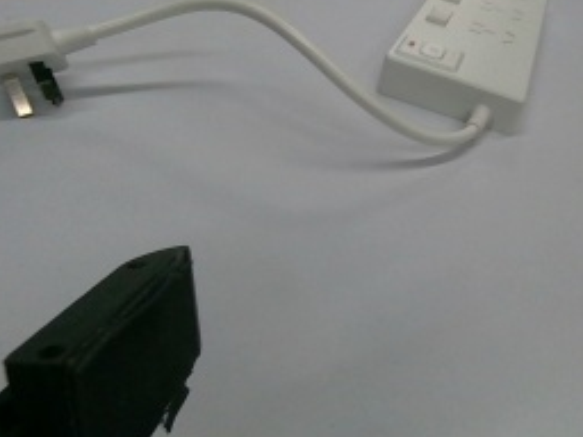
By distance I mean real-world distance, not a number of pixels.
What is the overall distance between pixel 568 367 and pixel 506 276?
0.046m

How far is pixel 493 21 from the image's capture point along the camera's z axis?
0.335 meters

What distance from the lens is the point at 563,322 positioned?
0.628ft

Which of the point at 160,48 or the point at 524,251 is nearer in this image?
the point at 524,251

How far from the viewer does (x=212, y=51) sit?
1.070ft

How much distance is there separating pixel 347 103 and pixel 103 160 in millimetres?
136

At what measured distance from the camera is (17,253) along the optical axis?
207 millimetres

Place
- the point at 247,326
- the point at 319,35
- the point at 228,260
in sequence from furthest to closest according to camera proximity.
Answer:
the point at 319,35 → the point at 228,260 → the point at 247,326

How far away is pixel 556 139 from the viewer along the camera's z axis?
284mm

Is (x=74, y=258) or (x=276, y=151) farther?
(x=276, y=151)

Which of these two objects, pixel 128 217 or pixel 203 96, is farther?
pixel 203 96

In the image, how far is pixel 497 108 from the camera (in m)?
0.275

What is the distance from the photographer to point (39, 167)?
0.795 ft

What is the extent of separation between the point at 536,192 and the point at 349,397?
156 mm

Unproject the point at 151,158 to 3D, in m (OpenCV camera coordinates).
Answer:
(-0.066, -0.029, 0.251)

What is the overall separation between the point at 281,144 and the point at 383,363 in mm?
132

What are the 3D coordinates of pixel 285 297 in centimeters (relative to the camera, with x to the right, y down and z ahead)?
(-0.2, 3.1, 19.6)

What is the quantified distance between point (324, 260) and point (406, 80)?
0.139 metres

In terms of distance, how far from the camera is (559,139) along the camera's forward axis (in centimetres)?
28.5

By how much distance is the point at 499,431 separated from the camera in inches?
6.27

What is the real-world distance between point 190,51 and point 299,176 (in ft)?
0.432

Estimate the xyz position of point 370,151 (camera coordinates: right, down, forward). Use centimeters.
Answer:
(4.3, -3.6, 26.4)

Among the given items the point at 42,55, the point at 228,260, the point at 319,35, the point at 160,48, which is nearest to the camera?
the point at 228,260
